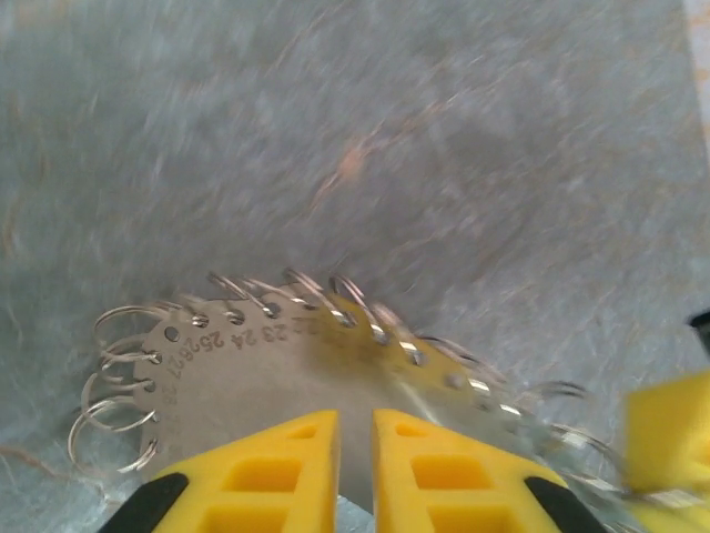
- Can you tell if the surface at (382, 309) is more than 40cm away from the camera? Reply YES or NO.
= NO
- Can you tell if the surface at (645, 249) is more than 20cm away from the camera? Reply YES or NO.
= YES
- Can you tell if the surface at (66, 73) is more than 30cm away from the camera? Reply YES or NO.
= NO
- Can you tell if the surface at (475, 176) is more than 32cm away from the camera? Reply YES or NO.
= NO
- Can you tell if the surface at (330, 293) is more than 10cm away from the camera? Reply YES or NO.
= YES
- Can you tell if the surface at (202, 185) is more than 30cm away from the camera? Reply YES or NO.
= NO
